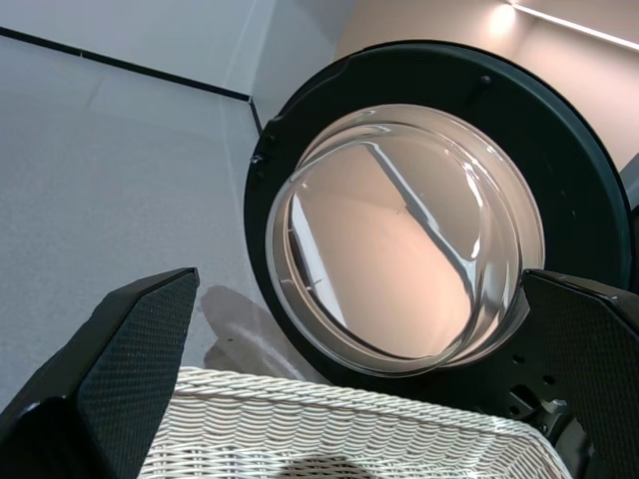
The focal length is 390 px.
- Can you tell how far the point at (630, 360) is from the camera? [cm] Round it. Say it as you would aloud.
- seven centimetres
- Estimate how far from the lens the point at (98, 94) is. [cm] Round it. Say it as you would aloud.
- one hundred twenty-two centimetres
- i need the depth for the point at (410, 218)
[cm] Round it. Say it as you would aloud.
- thirty-five centimetres
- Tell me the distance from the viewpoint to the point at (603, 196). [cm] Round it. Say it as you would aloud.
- twenty-nine centimetres
